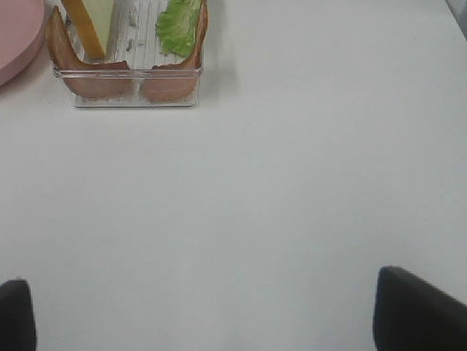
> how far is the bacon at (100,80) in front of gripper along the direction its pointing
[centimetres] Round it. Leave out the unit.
32
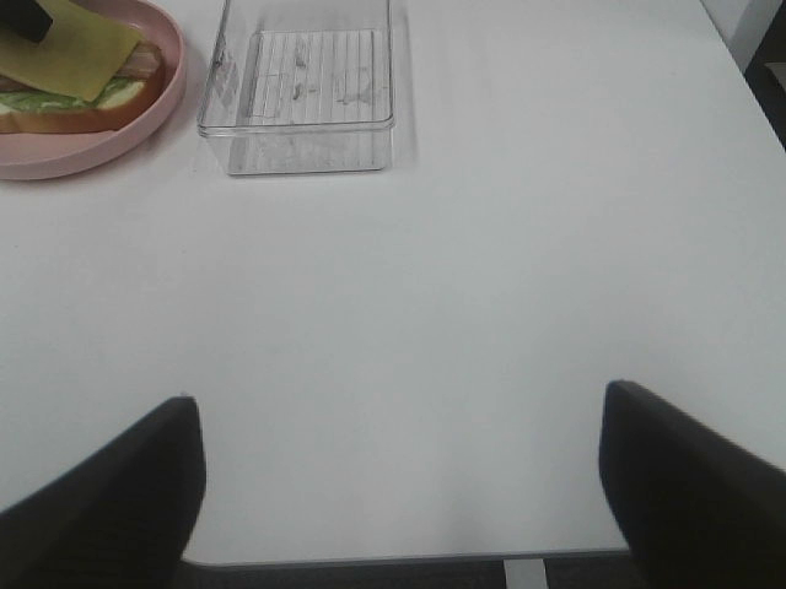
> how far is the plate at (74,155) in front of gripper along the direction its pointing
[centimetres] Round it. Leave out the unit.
33
